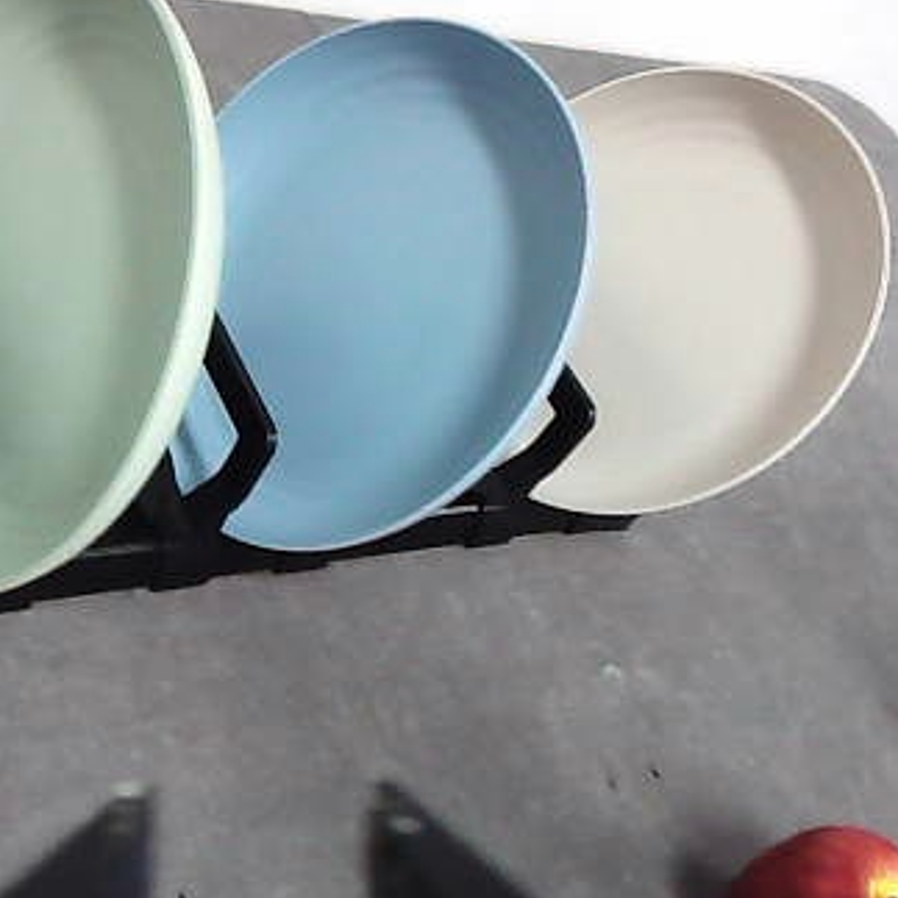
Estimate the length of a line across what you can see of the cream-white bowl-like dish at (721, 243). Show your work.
True span ≈ 18.6 cm
Opposite edges: (699, 502), (742, 73)
Span in pixels = √((742 - 699)² + (502 - 73)²) = 431 px
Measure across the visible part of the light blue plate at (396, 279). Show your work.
True span ≈ 19.2 cm
Opposite edges: (356, 545), (427, 19)
Span in pixels = √((427 - 356)² + (545 - 19)²) = 531 px
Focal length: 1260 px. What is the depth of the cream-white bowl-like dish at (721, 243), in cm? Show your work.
Distance = focal length × true span / span in pixels = 1260 × 18.6 / 431 = 54.4 cm
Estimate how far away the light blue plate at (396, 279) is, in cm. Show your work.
Distance = focal length × true span / span in pixels = 1260 × 19.2 / 531 = 45.6 cm
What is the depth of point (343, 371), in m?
0.477
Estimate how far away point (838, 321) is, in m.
0.506
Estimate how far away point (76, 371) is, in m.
0.391
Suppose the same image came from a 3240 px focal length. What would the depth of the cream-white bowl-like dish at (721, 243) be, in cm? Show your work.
Distance = focal length × true span / span in pixels = 3240 × 18.6 / 431 = 139.8 cm
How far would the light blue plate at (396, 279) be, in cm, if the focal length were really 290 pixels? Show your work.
Distance = focal length × true span / span in pixels = 290 × 19.2 / 531 = 10.5 cm
